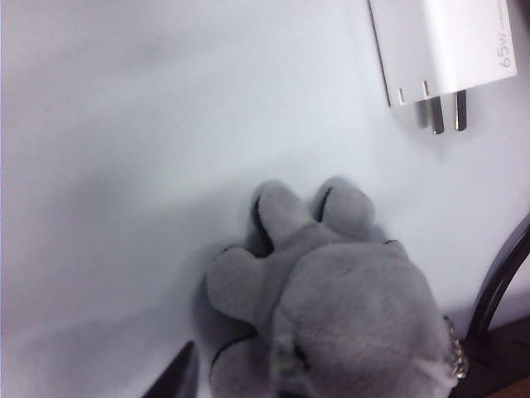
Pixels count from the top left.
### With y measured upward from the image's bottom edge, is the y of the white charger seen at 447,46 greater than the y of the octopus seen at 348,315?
yes

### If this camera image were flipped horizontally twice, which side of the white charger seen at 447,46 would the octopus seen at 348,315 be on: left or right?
left

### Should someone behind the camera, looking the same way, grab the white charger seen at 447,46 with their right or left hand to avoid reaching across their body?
right

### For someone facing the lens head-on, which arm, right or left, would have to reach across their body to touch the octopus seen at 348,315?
right

